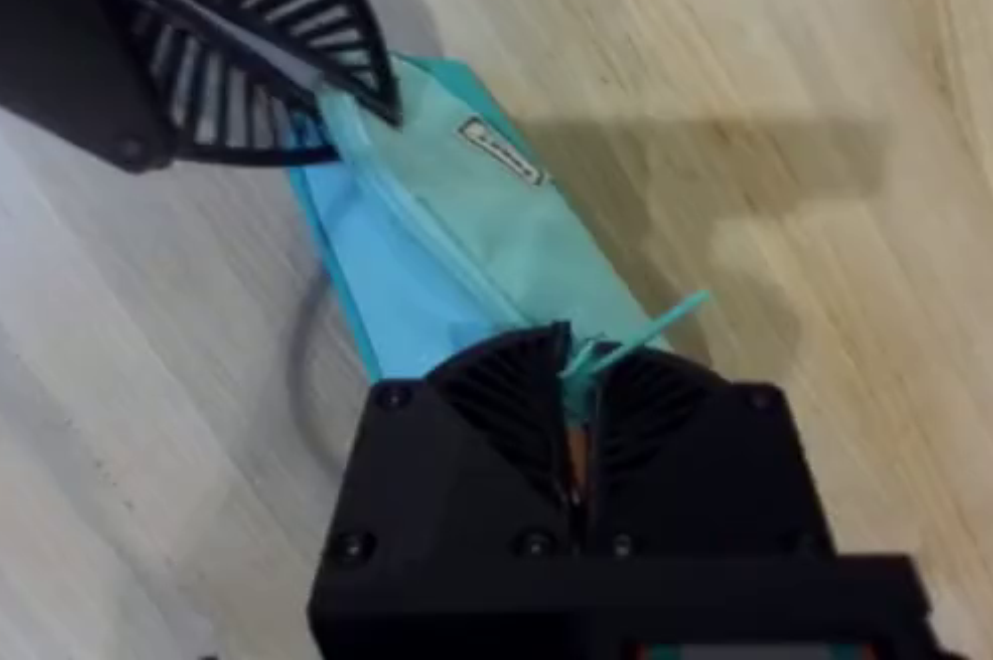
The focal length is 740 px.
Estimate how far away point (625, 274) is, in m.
0.294
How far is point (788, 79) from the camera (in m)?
0.284
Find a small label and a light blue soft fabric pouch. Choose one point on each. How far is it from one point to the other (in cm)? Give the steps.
Small label: at (476, 133), depth ≈ 22.4 cm
Light blue soft fabric pouch: at (464, 258), depth ≈ 20.6 cm
Gap in the image plane ≈ 3.9 cm
Depth gap = 22.4 - 20.6 = 1.8 cm
Straight-line distance = sqrt(gap in the image plane^2 + depth gap^2) = sqrt(3.9^2 + 1.8^2) = 4.3 cm
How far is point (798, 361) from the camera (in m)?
0.301
